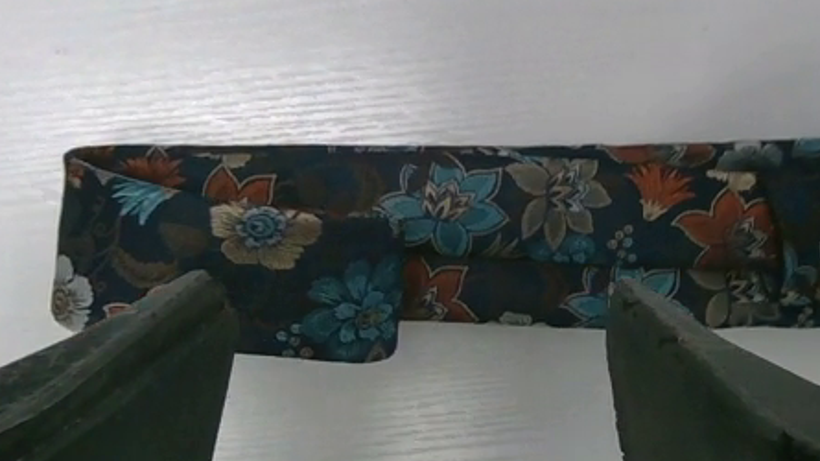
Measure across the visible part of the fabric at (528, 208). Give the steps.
Real size ≈ 5.5 cm
Opposite edges: (528, 147), (529, 322)
Apparent size = √((529 - 528)² + (322 - 147)²) = 175 px
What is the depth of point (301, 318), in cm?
20.8
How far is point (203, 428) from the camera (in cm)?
13.1
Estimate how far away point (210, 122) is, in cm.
25.3
